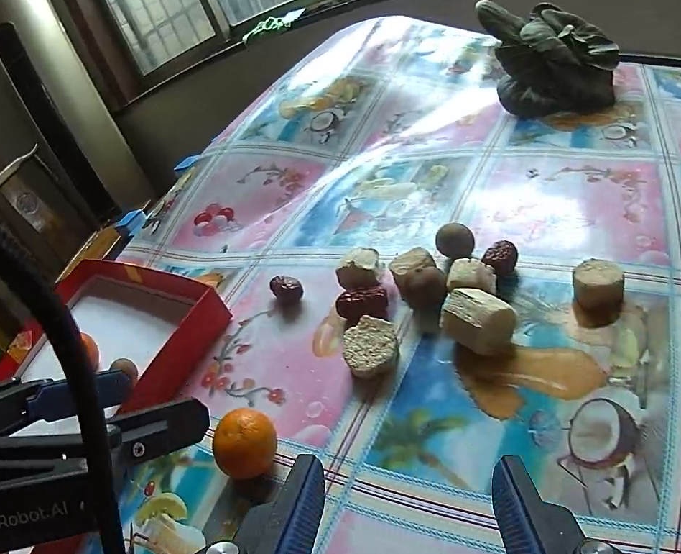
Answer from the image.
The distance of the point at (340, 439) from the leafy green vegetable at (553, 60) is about 0.391 meters.
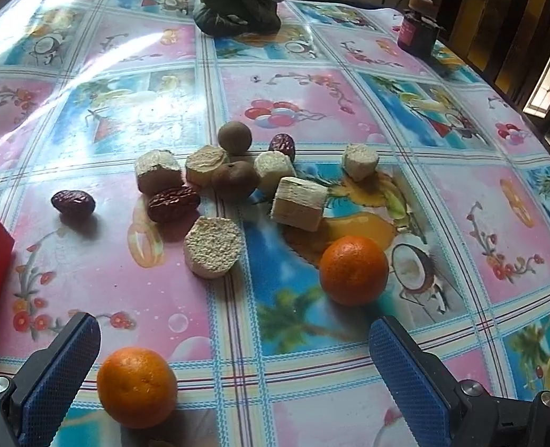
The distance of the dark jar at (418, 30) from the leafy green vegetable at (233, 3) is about 0.261 meters.
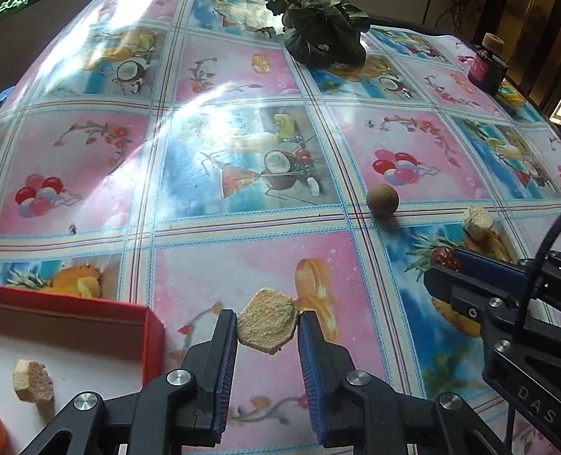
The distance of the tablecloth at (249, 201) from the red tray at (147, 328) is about 0.113 meters.
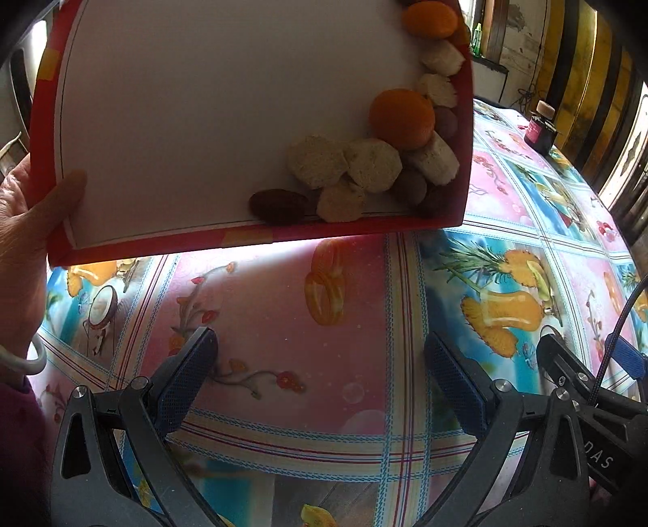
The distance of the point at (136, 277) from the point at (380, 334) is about 0.154 meters.
